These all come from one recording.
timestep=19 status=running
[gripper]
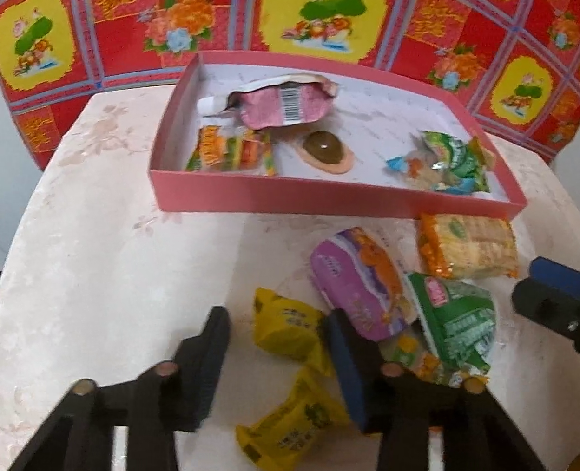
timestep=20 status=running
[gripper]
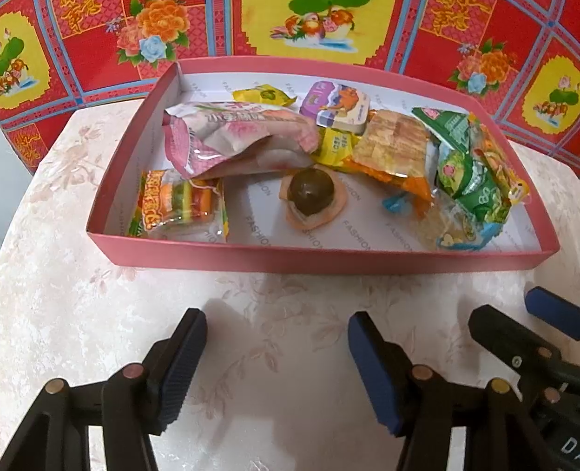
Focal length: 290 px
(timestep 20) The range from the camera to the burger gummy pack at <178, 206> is 0.126 m.
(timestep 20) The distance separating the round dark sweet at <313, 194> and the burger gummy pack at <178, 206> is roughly 0.070 m.
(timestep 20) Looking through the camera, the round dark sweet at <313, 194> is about 0.151 m away.
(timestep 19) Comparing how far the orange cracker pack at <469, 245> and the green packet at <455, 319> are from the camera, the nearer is the green packet.
